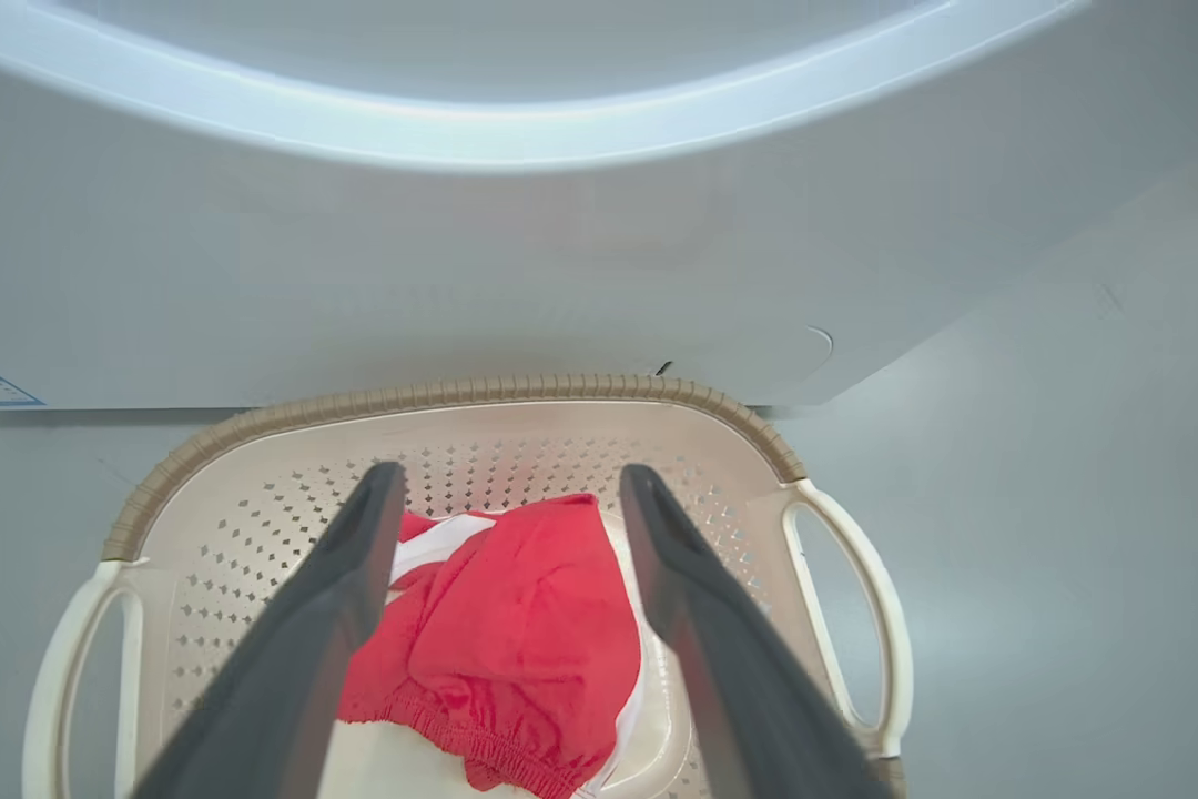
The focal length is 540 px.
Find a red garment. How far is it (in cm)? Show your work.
Location: (496, 664)
Edge pixels: (457, 753), (589, 496)
Size in pixels = √((589 - 457)² + (753 - 496)²) = 289 px
Physical size ≈ 12.1 cm
Depth = focal length · physical size / size in pixels = 540 · 12.1 / 289 = 22.6 cm
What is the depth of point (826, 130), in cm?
16.4
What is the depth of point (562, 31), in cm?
14.5
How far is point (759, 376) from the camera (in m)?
0.349
